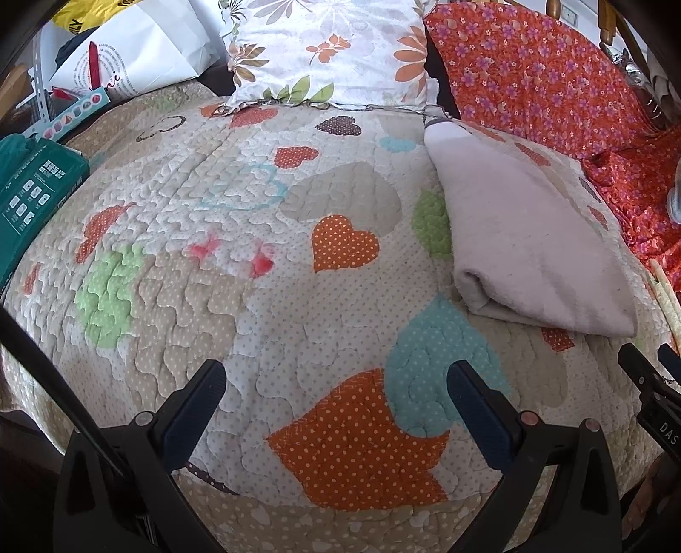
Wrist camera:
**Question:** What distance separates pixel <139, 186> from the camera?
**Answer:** Estimated at 25.2 centimetres.

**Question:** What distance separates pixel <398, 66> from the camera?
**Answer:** Estimated at 34.6 centimetres.

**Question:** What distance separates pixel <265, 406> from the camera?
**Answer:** Estimated at 12.8 centimetres.

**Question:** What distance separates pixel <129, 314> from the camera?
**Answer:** Estimated at 14.7 centimetres.

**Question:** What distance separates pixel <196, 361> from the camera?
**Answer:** Estimated at 13.6 centimetres.

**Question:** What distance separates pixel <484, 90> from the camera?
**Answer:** Estimated at 40.2 centimetres.

